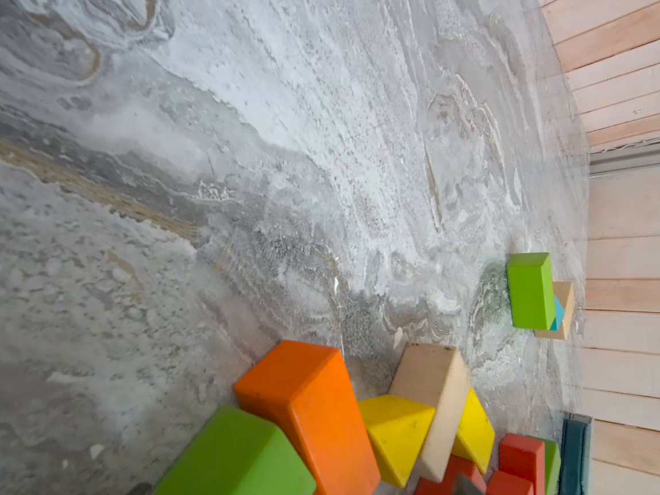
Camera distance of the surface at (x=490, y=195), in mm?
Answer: 331
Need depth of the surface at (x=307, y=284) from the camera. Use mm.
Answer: 161
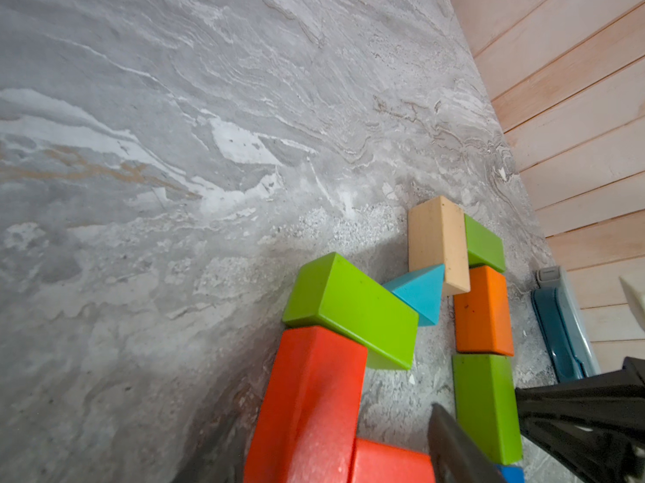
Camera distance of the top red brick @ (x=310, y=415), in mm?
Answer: 97
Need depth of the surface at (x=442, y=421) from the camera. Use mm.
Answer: 79
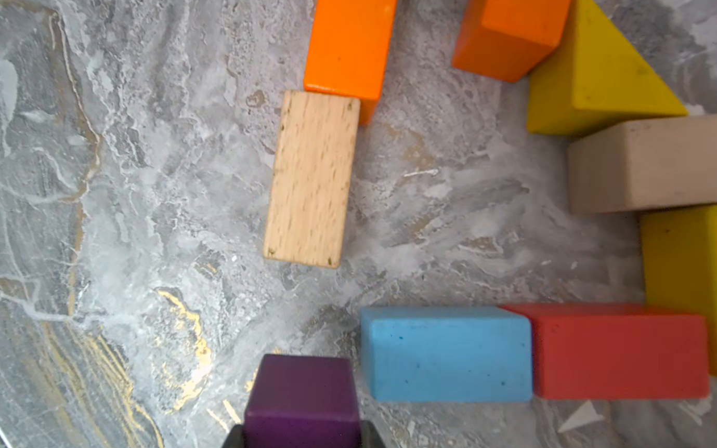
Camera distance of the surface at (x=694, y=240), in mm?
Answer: 152
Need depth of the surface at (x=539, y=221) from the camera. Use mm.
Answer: 168
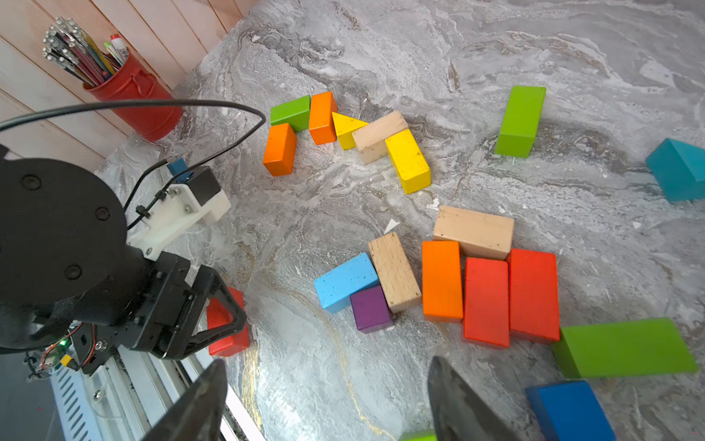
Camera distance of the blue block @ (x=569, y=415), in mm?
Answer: 189
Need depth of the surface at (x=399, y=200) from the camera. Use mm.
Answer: 314
